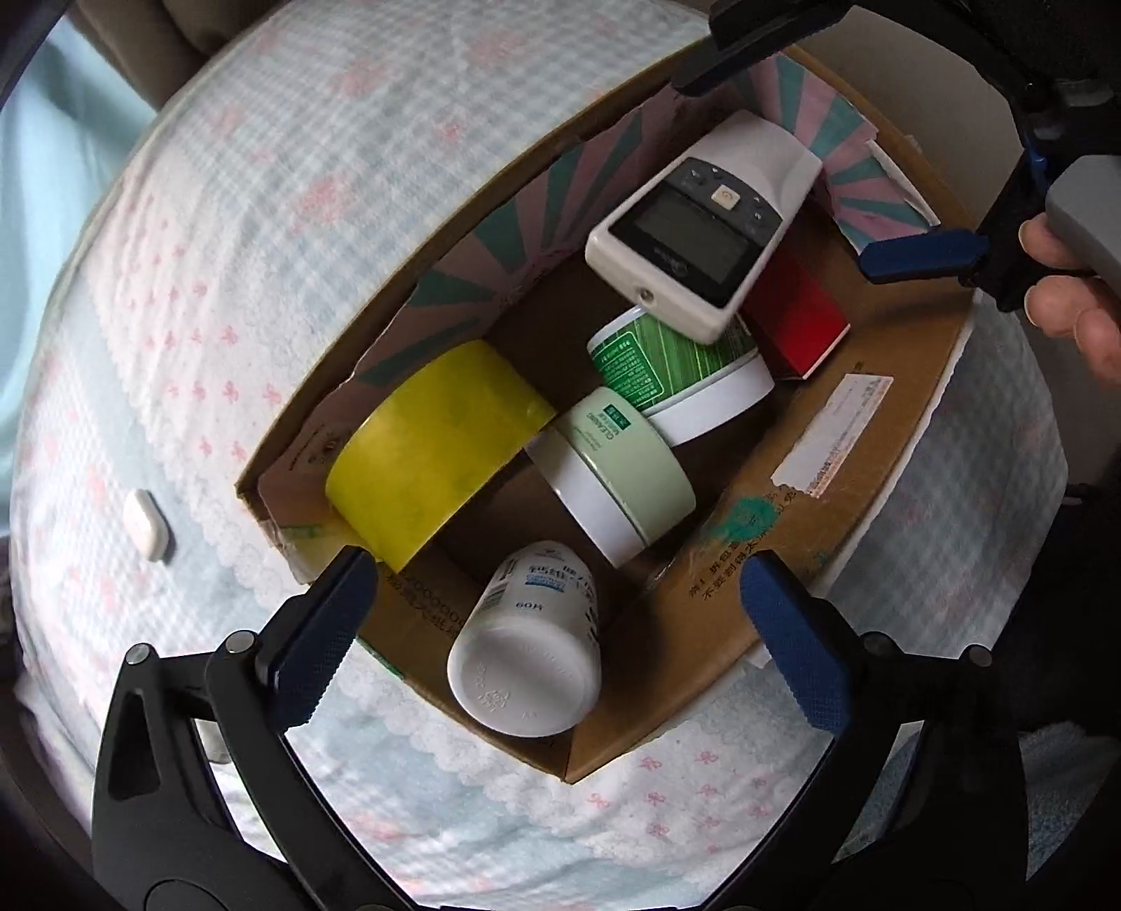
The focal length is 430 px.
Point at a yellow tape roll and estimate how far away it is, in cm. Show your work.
Pixel: (445, 432)
Edge pixels: (383, 401), (475, 493)
Apparent size = √((475 − 383)² + (493 − 401)²) = 130 px
True size ≈ 4.2 cm
Depth = focal length × true size / apparent size = 430 × 4.2 / 130 = 13.9 cm
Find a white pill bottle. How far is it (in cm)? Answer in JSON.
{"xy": [523, 662], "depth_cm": 11.7}
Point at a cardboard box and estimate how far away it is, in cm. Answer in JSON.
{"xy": [675, 621], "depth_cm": 16.3}
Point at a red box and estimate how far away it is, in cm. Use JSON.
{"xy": [796, 324], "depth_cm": 18.0}
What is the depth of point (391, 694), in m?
0.22
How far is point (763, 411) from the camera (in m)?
0.21
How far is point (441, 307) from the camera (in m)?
0.16
